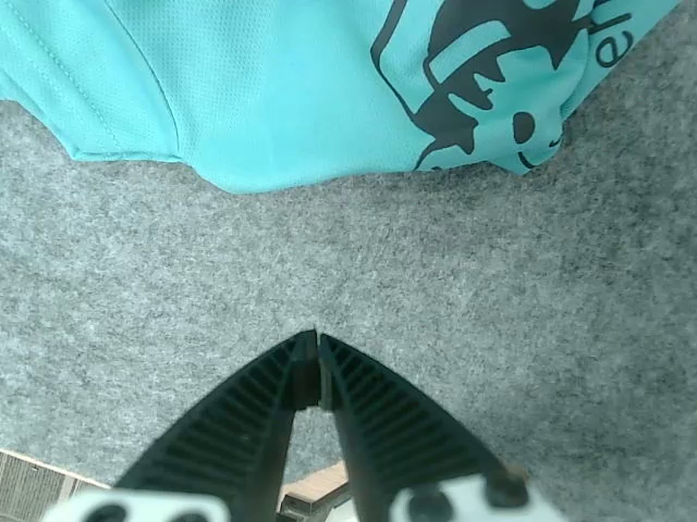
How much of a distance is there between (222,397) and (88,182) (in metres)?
0.146

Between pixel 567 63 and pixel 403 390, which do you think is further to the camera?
pixel 567 63

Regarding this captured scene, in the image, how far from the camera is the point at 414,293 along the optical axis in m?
0.218

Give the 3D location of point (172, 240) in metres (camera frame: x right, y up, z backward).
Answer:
(-0.075, 0.009, -0.214)

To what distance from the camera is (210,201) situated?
0.208 meters

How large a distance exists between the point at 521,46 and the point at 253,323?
0.155m

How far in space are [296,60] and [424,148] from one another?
5.0cm

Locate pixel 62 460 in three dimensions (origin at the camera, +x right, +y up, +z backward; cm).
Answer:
(-14.2, -10.0, -24.7)

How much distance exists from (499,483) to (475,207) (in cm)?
14.7

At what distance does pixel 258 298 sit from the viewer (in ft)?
0.724

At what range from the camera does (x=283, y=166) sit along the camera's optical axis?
0.168 m

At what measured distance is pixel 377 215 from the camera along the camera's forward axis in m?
0.208

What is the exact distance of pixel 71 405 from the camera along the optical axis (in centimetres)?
23.8

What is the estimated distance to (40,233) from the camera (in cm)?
21.3

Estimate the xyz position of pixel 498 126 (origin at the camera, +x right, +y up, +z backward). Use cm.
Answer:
(5.1, 4.5, -16.5)

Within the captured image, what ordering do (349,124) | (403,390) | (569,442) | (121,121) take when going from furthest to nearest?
(569,442), (121,121), (349,124), (403,390)

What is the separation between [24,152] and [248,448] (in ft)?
0.593

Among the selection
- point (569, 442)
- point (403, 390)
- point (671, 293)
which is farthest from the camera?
point (569, 442)

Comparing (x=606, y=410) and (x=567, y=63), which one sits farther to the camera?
(x=606, y=410)

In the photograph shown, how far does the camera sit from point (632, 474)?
247 mm

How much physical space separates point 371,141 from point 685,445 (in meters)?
0.221

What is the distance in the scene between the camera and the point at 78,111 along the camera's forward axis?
18.7 cm

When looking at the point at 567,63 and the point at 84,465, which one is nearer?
the point at 567,63
